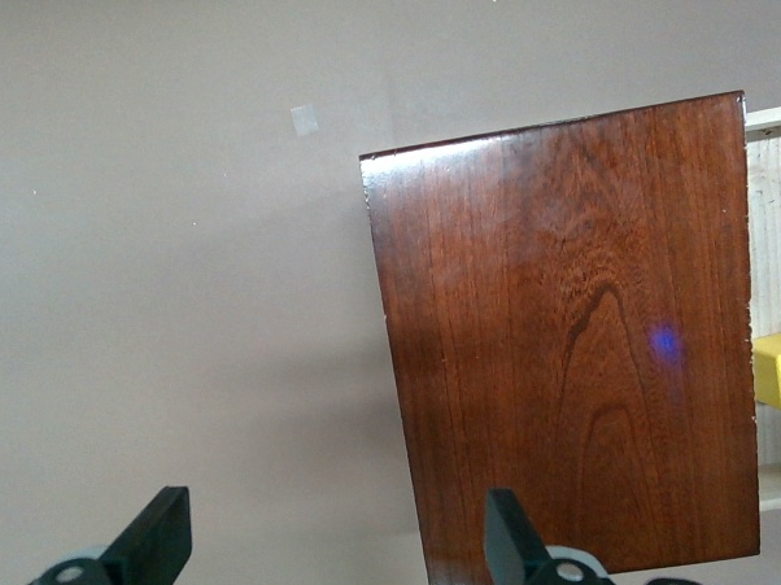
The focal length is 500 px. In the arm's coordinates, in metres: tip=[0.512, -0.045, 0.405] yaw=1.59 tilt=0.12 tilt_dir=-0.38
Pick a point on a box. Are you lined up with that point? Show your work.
Box: pixel (574, 337)
Spot straight below the gripper: (378, 300)
Offset right in the image ≈ 0.145 m
Offset up in the image ≈ 0.005 m (as if seen from straight overhead; perspective puts the point's pixel below the landing spot)
Image right, in the arm's axes = (cos(yaw), sin(yaw)) = (cos(1.59), sin(1.59)) = (-0.019, 1.000)
Image up, in the arm's axes = (-sin(yaw), cos(yaw)) = (-1.000, -0.019)
Move = offset right × image right + offset up × image up = 0.145 × (-0.019, 1.000) + 0.005 × (-1.000, -0.019) = (-0.008, 0.145) m
New position = tip + move = (0.512, -0.045) + (-0.008, 0.145) = (0.504, 0.100) m
Distance to move = √((-0.008)² + 0.145²) = 0.145 m
Lined up (within 0.02 m)? 0.145 ≥ 0.02, so no
